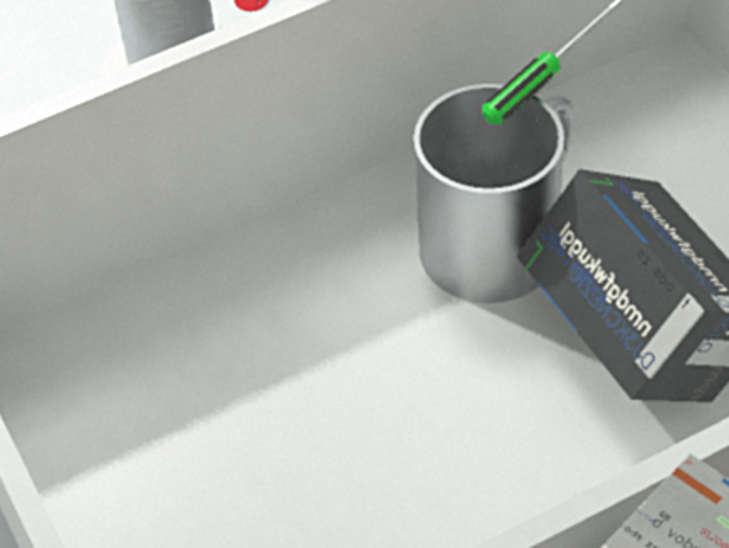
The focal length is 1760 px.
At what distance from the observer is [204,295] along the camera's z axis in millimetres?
1158

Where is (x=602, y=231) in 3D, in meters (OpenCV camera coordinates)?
(0.141, -0.026, 1.056)

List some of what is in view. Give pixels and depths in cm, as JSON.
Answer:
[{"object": "mug", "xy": [486, 221], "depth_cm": 107.9}, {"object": "screwdriver", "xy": [533, 78], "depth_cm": 109.4}]

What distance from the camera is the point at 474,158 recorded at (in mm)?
1165

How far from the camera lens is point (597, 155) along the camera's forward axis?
121.8 centimetres

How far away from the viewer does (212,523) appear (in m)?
1.049

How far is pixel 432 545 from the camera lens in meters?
1.033

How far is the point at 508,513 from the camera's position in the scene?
1044mm

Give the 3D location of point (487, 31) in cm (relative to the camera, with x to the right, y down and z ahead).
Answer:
(8.3, -16.3, 118.2)

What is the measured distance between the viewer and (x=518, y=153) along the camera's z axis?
115.4 centimetres

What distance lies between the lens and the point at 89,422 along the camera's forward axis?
1.099 m
